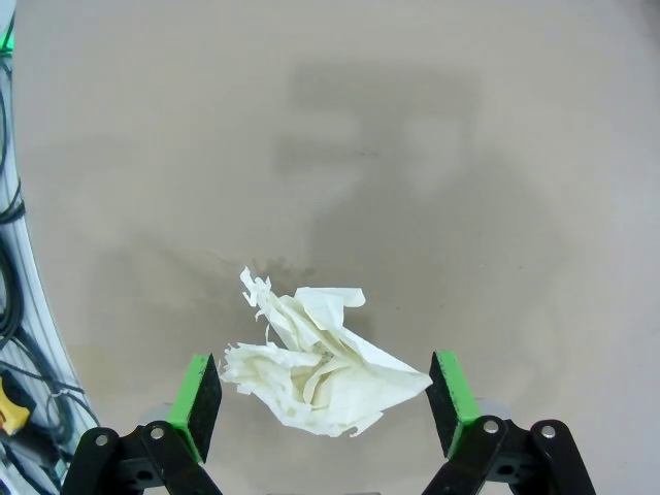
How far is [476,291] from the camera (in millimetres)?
162

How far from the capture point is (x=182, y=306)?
0.181 metres

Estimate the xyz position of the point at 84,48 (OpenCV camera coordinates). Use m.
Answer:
(-0.133, -0.112, 0.149)

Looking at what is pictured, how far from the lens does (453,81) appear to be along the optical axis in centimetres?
14.0

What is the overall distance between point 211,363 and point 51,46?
20.2cm

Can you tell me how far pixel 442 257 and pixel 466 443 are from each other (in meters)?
0.093

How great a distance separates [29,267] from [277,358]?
41.4 cm

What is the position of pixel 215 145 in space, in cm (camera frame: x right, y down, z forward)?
(-5.1, -4.9, 15.7)

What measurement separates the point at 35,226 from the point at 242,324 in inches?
5.83

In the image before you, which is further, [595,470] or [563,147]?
[595,470]

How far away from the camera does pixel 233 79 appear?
14.9cm

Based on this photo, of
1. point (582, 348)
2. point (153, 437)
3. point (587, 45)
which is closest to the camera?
point (153, 437)

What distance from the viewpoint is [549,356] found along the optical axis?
167mm

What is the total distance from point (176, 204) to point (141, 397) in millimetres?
127

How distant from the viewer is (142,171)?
164 mm

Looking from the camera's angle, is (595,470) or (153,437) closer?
(153,437)

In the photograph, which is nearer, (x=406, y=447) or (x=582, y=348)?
(x=582, y=348)

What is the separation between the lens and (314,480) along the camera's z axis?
0.206 meters

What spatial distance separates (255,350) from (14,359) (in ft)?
1.727

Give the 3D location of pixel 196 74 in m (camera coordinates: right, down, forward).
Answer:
(-0.060, -0.083, 0.149)

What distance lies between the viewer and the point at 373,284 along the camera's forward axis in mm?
167

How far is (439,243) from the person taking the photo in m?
0.159

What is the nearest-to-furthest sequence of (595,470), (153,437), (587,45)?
(153,437) < (587,45) < (595,470)
